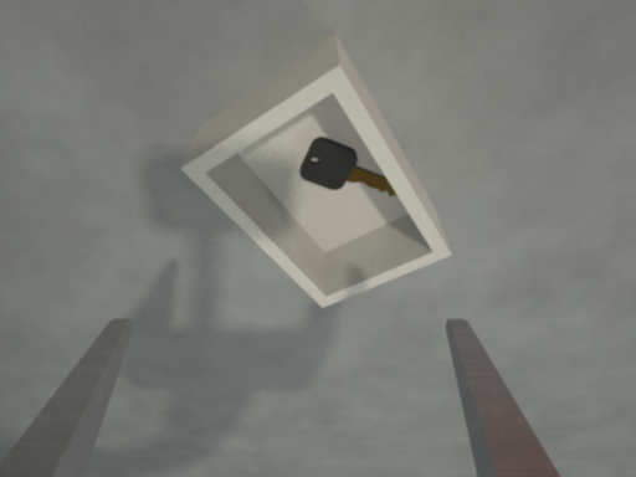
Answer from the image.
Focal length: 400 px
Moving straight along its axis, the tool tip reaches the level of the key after 9.0 cm.
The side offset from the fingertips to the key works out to 1.6 cm right.
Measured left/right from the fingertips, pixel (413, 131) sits 4.8 cm right.
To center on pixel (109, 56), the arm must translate left.
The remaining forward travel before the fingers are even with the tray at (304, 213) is 9.2 cm.
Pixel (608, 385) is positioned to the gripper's right.
